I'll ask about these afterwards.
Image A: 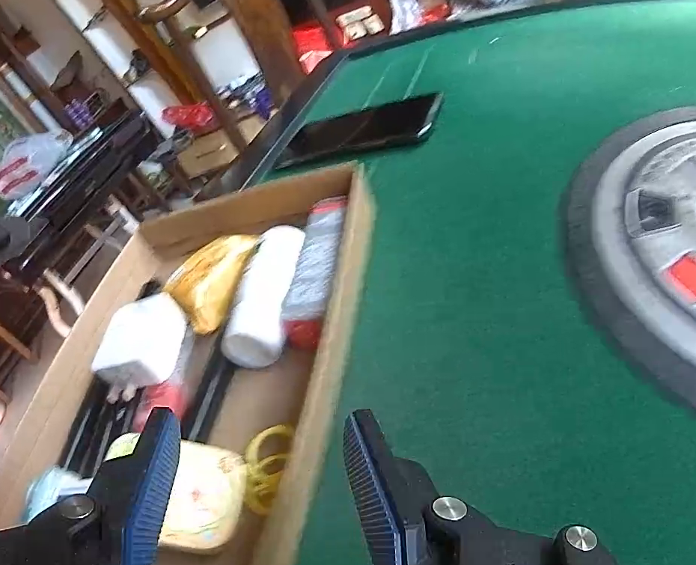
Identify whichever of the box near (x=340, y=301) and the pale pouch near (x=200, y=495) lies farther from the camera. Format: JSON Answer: {"answer": "box"}
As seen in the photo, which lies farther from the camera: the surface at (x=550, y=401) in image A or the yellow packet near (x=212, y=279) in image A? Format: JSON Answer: {"answer": "yellow packet near (x=212, y=279) in image A"}
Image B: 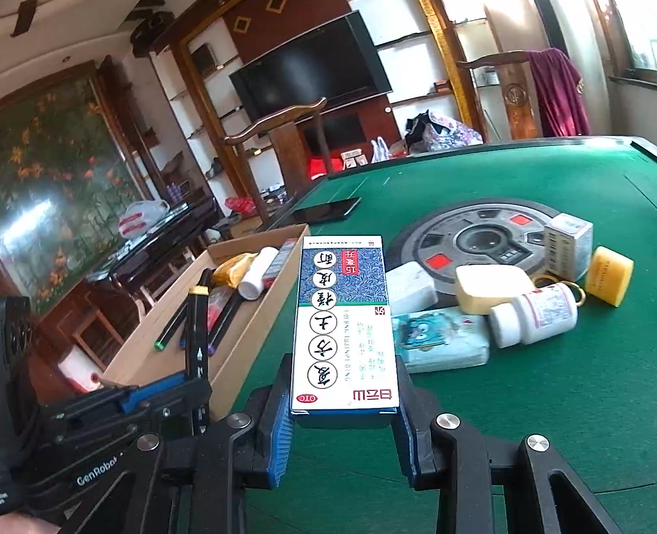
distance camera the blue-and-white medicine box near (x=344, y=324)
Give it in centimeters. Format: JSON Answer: {"answer_cm": 10.1}
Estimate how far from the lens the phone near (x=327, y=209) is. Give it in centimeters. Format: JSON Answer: {"answer_cm": 56.1}
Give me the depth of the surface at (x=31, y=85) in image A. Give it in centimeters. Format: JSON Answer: {"answer_cm": 243.4}
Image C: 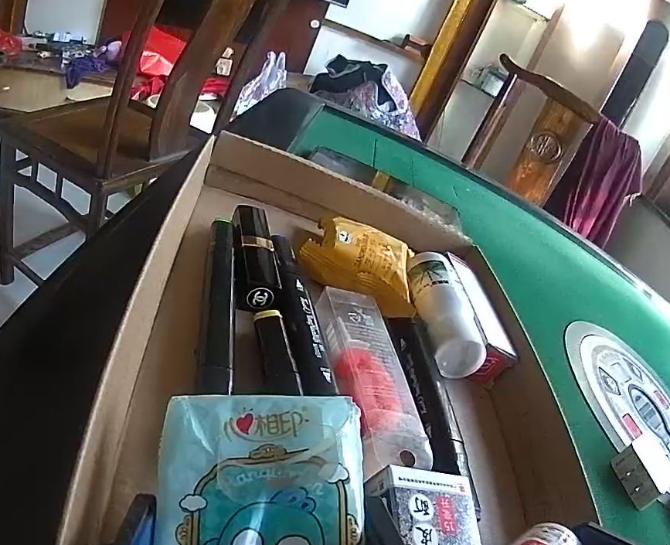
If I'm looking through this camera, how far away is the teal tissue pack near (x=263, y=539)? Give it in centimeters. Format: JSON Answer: {"answer_cm": 8.9}
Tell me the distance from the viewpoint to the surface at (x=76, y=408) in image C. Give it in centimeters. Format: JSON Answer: {"answer_cm": 14.2}
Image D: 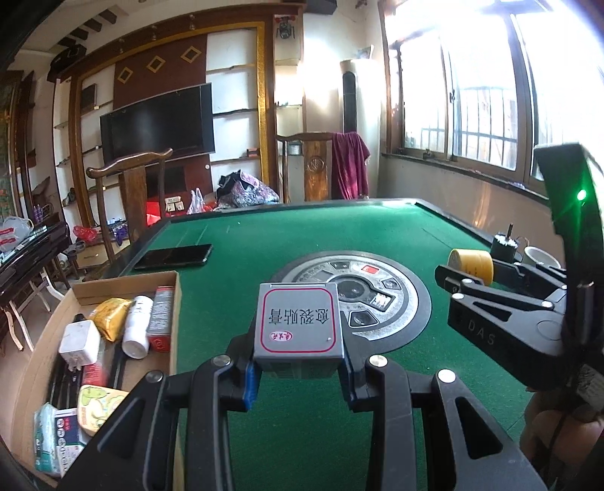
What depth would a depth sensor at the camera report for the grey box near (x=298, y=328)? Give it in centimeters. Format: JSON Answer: {"answer_cm": 8.7}
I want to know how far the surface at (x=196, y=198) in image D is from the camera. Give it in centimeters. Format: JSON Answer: {"answer_cm": 174.1}
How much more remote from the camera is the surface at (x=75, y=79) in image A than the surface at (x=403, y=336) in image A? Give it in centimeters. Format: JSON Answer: {"answer_cm": 244.0}
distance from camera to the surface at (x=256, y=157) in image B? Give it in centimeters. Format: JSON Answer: {"answer_cm": 279.2}
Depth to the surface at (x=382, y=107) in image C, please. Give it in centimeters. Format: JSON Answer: {"answer_cm": 180.6}
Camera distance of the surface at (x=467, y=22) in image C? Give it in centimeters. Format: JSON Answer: {"answer_cm": 189.4}
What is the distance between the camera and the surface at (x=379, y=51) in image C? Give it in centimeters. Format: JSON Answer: {"answer_cm": 208.1}
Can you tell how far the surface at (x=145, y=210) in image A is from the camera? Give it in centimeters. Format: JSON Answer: {"answer_cm": 264.9}
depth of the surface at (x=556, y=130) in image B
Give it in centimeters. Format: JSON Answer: {"answer_cm": 86.5}
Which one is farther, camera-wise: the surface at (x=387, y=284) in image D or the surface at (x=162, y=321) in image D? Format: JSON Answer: {"answer": "surface at (x=387, y=284) in image D"}
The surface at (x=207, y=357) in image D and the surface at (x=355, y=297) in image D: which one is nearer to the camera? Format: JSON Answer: {"answer": "surface at (x=207, y=357) in image D"}
